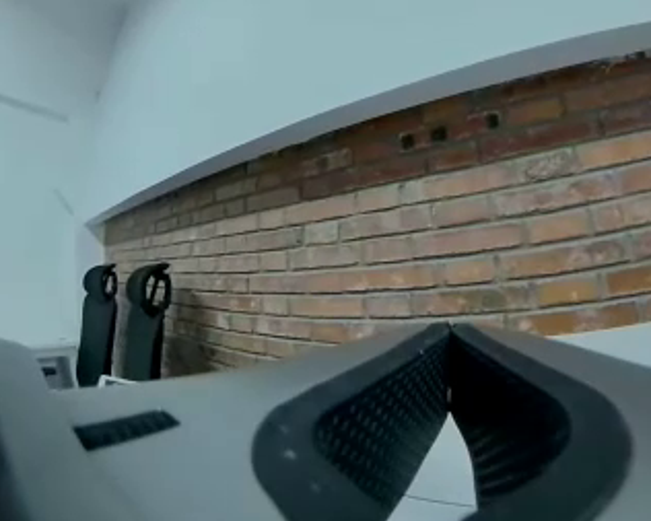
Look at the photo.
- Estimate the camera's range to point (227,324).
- roughly 44 inches
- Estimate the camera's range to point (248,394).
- roughly 3 inches
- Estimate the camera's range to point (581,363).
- roughly 3 inches
